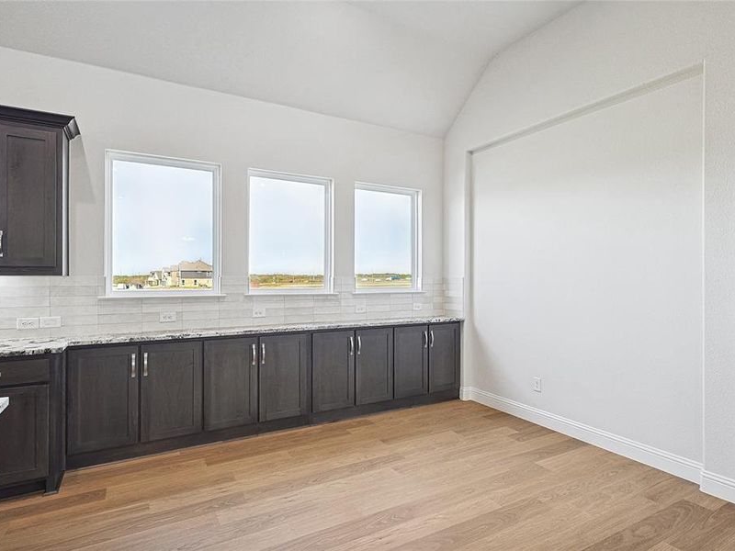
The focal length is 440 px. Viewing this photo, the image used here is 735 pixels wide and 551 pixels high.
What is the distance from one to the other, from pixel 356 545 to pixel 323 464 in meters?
1.05

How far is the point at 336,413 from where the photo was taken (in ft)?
14.1

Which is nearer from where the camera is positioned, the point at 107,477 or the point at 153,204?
the point at 107,477

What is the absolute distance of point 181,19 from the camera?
3492mm

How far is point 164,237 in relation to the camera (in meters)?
3.97

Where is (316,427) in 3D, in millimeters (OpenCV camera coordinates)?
(-476, 1414, 4117)

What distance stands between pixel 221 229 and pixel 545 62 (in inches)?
131

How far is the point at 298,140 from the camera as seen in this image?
451 centimetres

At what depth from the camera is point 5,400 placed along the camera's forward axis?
1611 millimetres

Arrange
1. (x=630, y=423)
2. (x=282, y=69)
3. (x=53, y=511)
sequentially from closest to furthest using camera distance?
1. (x=53, y=511)
2. (x=630, y=423)
3. (x=282, y=69)

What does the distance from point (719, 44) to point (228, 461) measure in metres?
4.39

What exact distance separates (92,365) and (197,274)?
3.85ft

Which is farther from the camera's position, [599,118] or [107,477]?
[599,118]

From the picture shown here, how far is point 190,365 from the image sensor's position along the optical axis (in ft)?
11.7

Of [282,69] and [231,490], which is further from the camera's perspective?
[282,69]

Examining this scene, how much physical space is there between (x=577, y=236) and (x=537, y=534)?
2.44m

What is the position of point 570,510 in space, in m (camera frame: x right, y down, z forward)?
(1.21, 1.40, 2.65)

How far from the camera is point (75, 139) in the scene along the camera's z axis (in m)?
3.54

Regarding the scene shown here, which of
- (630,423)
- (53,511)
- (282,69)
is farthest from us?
(282,69)

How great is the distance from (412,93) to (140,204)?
2936 mm

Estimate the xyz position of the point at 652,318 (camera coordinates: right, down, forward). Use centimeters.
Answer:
(212, 32, 331)

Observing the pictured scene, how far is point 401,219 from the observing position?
17.4 ft

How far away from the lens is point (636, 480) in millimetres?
3042
